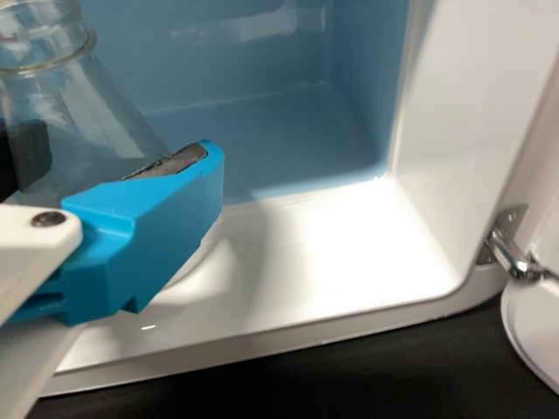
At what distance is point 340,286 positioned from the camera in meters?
0.185

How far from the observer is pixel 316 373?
0.185m

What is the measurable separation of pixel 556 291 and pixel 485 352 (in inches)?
2.11

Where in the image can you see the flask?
(61,106)

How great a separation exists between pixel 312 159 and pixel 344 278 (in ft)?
0.304

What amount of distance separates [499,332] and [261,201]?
0.142 metres

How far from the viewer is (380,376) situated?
18.1 centimetres

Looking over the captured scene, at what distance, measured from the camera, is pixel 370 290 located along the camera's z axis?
182 mm

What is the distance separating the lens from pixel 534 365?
0.173 m

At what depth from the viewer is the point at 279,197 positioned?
0.758ft

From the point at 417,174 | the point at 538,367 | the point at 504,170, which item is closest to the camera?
the point at 504,170

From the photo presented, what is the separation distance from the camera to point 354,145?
256 millimetres

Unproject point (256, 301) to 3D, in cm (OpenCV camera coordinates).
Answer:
(-0.9, 4.4, 18.4)

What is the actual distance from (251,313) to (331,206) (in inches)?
3.16

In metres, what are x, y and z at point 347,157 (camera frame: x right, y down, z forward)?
(0.047, -0.034, 0.248)

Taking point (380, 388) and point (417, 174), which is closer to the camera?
point (380, 388)

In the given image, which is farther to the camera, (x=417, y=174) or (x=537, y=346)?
(x=417, y=174)

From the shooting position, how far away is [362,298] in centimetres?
17.9
